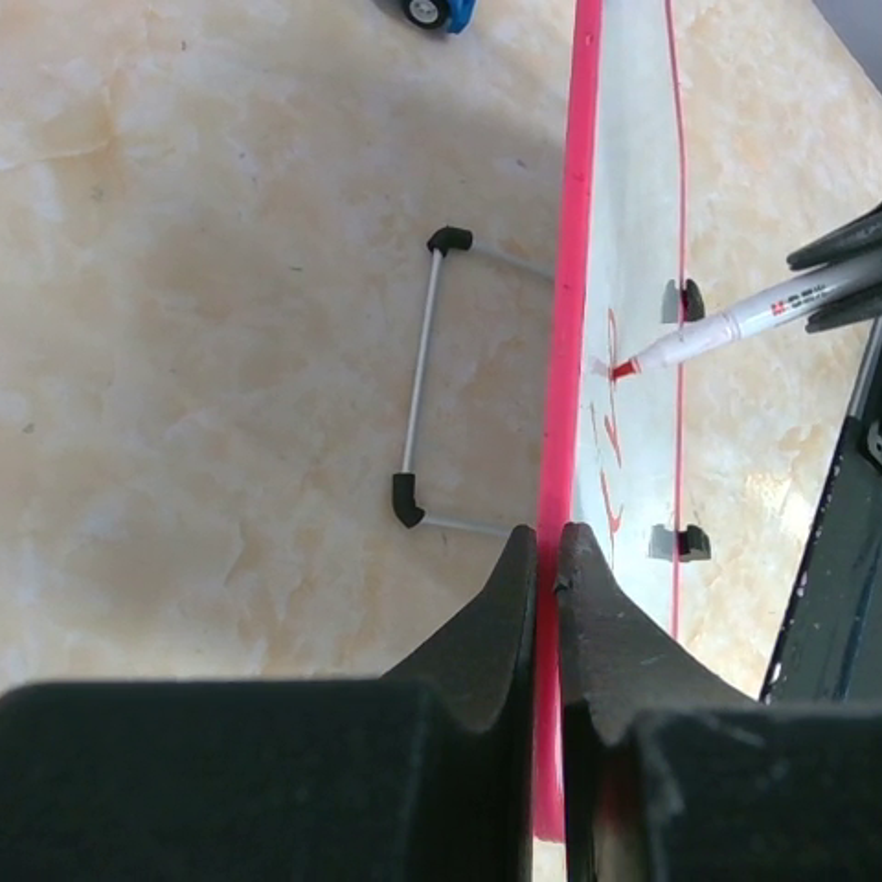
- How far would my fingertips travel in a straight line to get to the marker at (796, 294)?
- 10.3 centimeters
